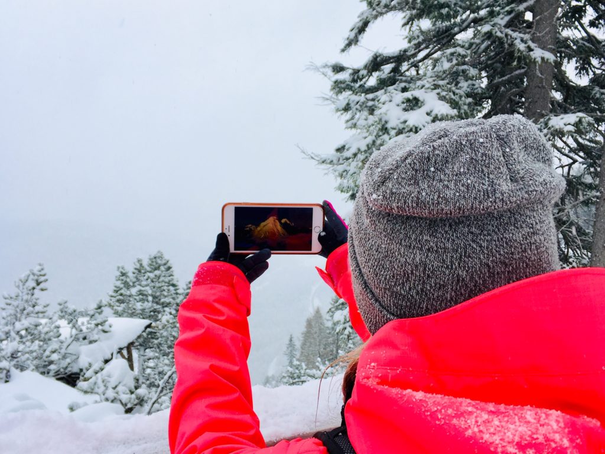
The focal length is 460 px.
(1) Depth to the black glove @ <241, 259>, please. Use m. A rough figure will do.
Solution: 0.68 m
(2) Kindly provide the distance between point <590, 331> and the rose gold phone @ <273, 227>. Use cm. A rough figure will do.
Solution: 49 cm
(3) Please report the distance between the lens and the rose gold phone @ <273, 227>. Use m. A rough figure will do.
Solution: 0.73 m
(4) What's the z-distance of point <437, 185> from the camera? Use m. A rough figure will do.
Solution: 0.35 m
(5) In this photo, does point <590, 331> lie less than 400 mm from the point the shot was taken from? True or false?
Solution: true
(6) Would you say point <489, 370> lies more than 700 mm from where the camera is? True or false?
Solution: false
